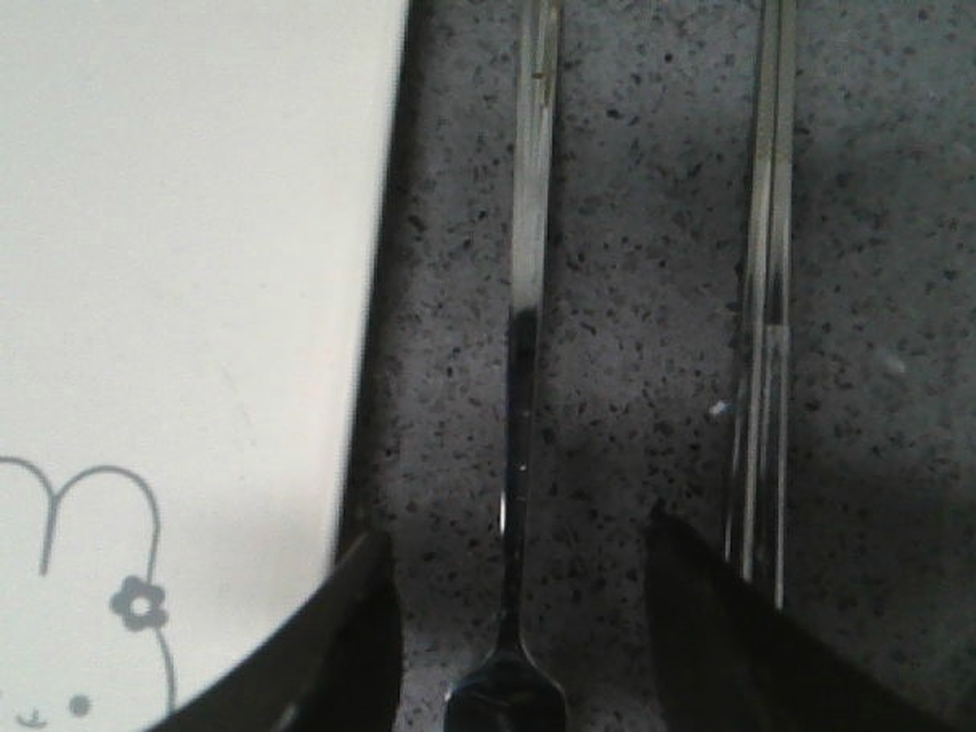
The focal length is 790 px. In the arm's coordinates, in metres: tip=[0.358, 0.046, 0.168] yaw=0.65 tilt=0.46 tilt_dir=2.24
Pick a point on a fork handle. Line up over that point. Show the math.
Fork handle: at (530, 297)
Going straight down, the gripper lands at: (529, 543)
Error right in the image ≈ 0.001 m
Error up in the image ≈ 0.052 m
Image right, in the arm's axes = (cos(yaw), sin(yaw)) = (cos(0.65), sin(0.65)) = (0.796, 0.605)
Image up, in the arm's axes = (-sin(yaw), cos(yaw)) = (-0.605, 0.796)
Move = error right × image right + error up × image up = 0.001 × (0.796, 0.605) + 0.052 × (-0.605, 0.796) = (-0.031, 0.042) m
New position = tip + move = (0.358, 0.046) + (-0.031, 0.042) = (0.327, 0.088) m
Length of the move = √((-0.031)² + 0.042²) = 0.052 m
Lined up to begin with (within 0.02 m)? 0.052 ≥ 0.02, so no
